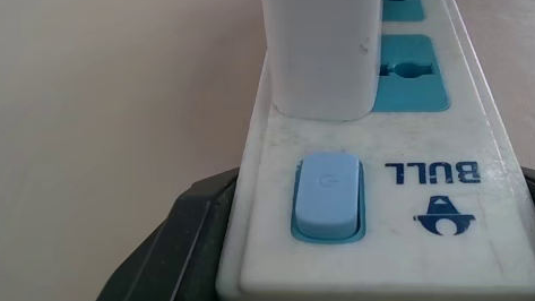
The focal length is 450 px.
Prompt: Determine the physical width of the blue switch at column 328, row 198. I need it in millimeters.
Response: 12 mm.

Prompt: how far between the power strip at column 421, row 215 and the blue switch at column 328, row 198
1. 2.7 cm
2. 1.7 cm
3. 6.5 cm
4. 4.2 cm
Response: 2

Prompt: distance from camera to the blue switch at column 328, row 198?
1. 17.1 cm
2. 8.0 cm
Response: 2

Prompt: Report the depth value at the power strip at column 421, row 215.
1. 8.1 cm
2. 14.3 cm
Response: 1

